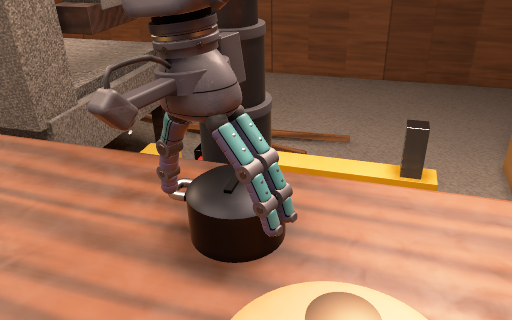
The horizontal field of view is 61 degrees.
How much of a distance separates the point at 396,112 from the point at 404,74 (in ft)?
2.009

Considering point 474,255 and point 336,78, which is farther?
point 336,78

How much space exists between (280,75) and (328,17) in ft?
1.790

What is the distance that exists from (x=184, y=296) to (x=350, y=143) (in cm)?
198.9

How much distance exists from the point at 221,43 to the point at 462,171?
1982 mm

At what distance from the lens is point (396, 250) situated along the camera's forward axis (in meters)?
0.409

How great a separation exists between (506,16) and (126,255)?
120.25 inches

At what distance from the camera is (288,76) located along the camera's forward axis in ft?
10.793

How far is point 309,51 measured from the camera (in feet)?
10.561

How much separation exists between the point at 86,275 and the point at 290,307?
0.190 metres

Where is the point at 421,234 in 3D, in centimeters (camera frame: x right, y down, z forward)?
(16.3, 7.4, 42.9)

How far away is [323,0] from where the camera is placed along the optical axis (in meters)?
3.025

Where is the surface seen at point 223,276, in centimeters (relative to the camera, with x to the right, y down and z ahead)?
(-2.9, 10.3, 38.4)

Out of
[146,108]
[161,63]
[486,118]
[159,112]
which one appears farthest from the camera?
[486,118]

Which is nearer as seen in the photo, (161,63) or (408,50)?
(161,63)

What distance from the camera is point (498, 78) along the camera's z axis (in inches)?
115.06

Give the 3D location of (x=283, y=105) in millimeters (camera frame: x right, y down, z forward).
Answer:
(175, -347, 2765)

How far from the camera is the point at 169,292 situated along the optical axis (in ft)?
1.211

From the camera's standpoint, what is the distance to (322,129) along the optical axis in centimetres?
242.8

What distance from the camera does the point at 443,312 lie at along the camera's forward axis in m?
0.343

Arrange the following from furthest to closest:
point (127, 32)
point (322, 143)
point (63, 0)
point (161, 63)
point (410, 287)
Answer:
point (127, 32) > point (322, 143) > point (63, 0) > point (410, 287) > point (161, 63)

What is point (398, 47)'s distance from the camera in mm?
3021

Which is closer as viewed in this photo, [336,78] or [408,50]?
[408,50]
